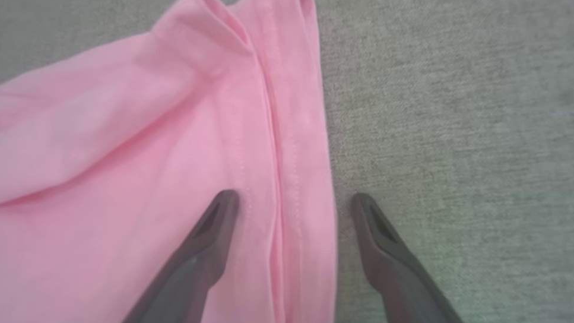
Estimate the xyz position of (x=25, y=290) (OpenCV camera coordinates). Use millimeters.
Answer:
(-110, 54, 116)

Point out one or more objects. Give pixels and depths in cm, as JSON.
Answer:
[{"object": "garment", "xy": [235, 138], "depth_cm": 10.7}]

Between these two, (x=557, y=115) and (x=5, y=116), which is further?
(x=5, y=116)

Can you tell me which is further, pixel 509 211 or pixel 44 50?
pixel 44 50

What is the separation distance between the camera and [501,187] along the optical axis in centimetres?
8.9

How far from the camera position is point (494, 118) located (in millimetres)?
93

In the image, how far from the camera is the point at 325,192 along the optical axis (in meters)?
0.098

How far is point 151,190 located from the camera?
11.1 centimetres

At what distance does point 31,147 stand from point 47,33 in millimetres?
76

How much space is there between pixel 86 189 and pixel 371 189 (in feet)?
0.367

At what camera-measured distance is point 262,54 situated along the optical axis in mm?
109

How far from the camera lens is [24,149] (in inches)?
4.76

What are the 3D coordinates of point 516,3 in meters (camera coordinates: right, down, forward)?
(0.079, -0.055, 0.101)

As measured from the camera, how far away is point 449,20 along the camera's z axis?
0.105 metres

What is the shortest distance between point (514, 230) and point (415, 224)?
28mm

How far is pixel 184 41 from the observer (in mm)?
108

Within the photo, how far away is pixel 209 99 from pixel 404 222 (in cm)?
8.1

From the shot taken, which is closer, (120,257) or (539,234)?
(539,234)
